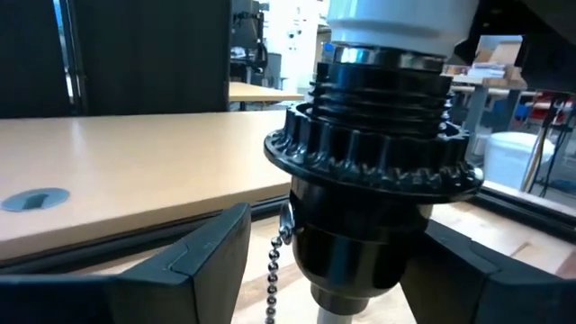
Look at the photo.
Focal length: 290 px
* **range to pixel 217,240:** 7.4 cm
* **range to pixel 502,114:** 256.1 cm
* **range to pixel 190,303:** 5.8 cm
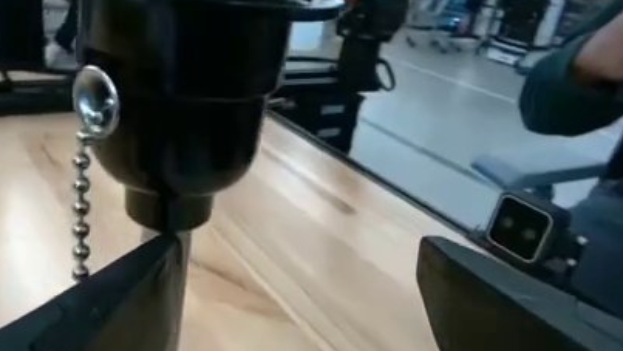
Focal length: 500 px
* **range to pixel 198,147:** 9.0 cm
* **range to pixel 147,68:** 8.2 cm
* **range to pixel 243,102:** 9.1 cm
